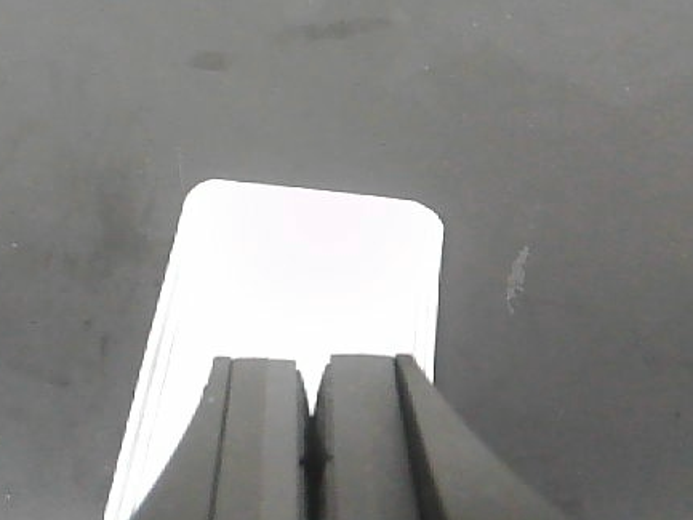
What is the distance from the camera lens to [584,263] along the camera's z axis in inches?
17.57

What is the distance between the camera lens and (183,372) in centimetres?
40.9

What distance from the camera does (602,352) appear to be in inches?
16.68

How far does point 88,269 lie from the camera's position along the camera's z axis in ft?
1.441

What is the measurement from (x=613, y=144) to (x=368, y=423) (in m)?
0.422

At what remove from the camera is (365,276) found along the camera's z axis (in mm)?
436

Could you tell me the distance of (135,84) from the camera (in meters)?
0.499

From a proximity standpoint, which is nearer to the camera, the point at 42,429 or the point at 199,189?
the point at 42,429

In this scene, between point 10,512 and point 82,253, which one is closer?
point 10,512

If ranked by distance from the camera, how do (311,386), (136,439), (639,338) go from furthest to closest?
(639,338)
(136,439)
(311,386)

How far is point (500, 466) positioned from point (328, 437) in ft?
0.067

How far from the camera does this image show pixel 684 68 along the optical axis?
511 mm

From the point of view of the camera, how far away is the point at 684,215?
0.461 meters

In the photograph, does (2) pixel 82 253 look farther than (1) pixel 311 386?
Yes

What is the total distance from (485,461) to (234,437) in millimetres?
29

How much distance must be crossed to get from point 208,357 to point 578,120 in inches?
10.43

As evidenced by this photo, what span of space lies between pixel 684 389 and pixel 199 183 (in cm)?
28.3

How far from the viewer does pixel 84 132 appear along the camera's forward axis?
48.1 cm

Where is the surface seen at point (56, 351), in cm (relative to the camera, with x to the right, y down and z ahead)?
(-15.3, 4.8, 41.8)

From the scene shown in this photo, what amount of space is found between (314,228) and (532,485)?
6.82 inches

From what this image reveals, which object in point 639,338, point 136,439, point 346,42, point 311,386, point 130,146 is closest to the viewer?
point 311,386

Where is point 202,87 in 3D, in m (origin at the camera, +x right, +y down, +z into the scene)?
(-0.092, -0.111, 0.498)

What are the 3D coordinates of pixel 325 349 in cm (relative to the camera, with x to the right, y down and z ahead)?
(-1.1, 4.7, 41.7)
